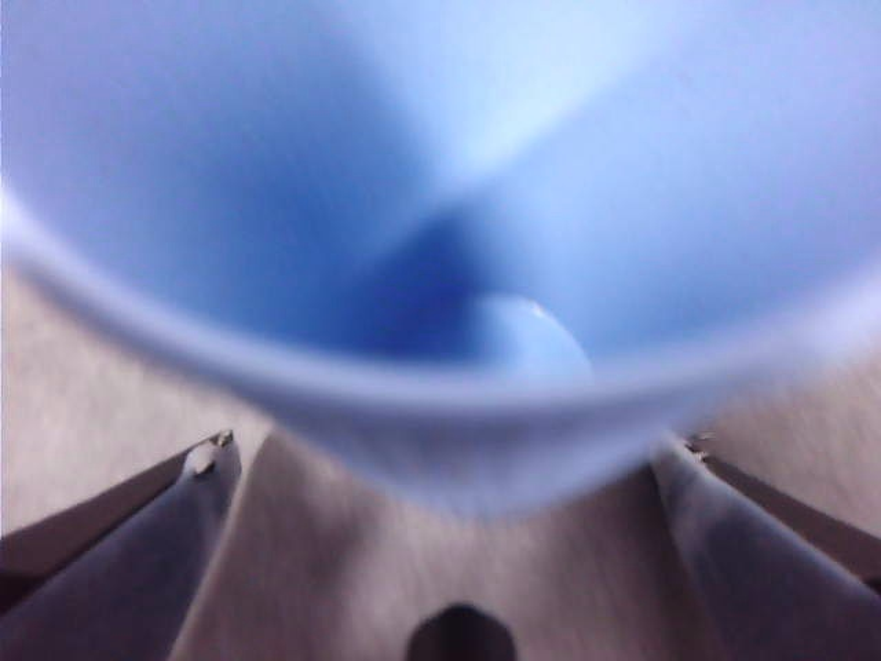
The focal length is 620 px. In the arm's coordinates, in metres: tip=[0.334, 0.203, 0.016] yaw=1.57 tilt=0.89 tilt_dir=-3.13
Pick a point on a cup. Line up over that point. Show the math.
Cup: pixel (441, 205)
Going straight down, the gripper lands at: (450, 448)
Gap right in the picture ≈ -0.002 m
Gap up in the picture ≈ 0.039 m
Picture right, in the arm's axes = (cos(yaw), sin(yaw)) = (cos(1.57), sin(1.57)) = (0.001, 1.000)
Picture up, in the arm's axes = (-sin(yaw), cos(yaw)) = (-1.000, 0.001)
Move = gap right * picture right + gap up * picture up = -0.002 * (0.001, 1.000) + 0.039 * (-1.000, 0.001) = (-0.039, -0.002) m
New position = tip + move = (0.334, 0.203) + (-0.039, -0.002) = (0.295, 0.201) m
Distance to move = sqrt((-0.039)^2 + (-0.002)^2) = 0.039 m
Lined up before the move (within 0.02 m)? 0.039 >= 0.02, so no
